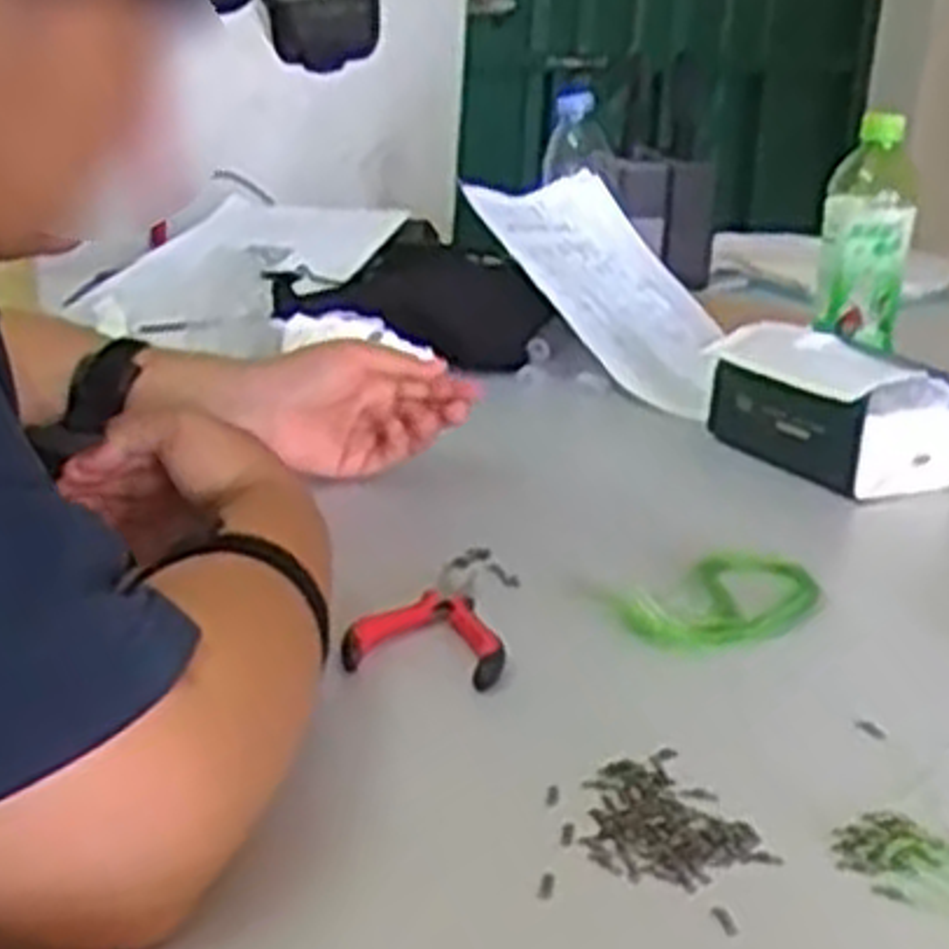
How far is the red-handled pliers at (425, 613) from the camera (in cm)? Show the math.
Opposite edges: (339, 648), (506, 648)
True size across the view ≈ 8.4 cm
Size in pixels = 506 - 339 = 167 px
Focal length ≈ 1500 px
Distance from the camera = focal length × true size / size in pixels = 1500 × 8.4 / 167 = 75.4 cm
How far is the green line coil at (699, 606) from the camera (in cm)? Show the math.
Opposite edges: (616, 617), (818, 583)
True size across the view ≈ 10.5 cm
Size in pixels = √((818 - 616)² + (617 - 583)²) = 205 px
Distance from the camera = focal length × true size / size in pixels = 1500 × 10.5 / 205 = 76.8 cm
